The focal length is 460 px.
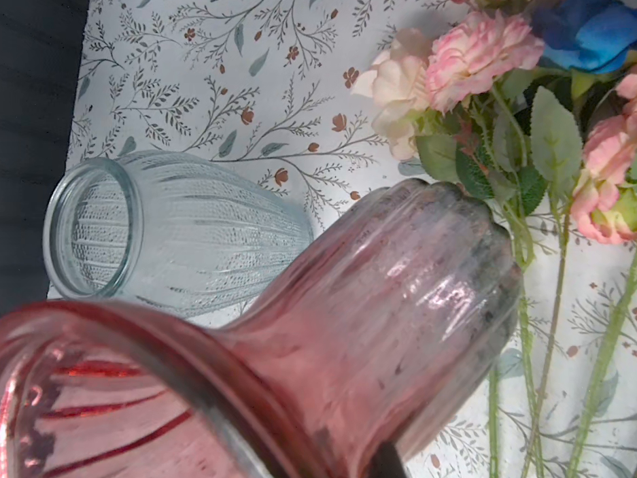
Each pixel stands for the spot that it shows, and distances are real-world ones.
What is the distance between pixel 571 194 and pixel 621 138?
0.044m

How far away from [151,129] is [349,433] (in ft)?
1.666

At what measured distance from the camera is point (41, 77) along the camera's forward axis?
2.037 ft

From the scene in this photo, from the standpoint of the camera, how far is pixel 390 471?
0.084m

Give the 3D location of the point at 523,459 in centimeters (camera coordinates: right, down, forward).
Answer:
(14.7, 14.6, 32.7)

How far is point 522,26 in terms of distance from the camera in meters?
0.278

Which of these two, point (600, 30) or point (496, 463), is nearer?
point (600, 30)

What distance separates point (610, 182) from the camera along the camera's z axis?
0.847 ft

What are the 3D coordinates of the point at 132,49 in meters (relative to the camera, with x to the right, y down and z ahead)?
(-0.221, -0.215, 0.550)

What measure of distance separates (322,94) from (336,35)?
2.09 inches

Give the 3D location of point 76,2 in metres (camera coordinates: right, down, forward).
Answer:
(-0.338, -0.314, 0.645)

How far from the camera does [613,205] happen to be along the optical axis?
268 mm

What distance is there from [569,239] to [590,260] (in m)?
0.019

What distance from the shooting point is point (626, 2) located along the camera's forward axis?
30.1cm

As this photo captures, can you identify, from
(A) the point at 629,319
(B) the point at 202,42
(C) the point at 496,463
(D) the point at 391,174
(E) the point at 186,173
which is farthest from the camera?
(B) the point at 202,42

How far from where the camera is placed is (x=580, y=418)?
311 millimetres

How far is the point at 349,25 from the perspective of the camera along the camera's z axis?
408 millimetres

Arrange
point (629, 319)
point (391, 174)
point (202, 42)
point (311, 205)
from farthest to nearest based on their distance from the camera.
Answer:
1. point (202, 42)
2. point (311, 205)
3. point (391, 174)
4. point (629, 319)

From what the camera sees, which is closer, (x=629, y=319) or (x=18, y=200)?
(x=629, y=319)

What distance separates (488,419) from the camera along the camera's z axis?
0.340 m

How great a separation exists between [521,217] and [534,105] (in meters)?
0.075

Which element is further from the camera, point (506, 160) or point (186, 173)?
point (506, 160)

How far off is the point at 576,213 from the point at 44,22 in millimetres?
673
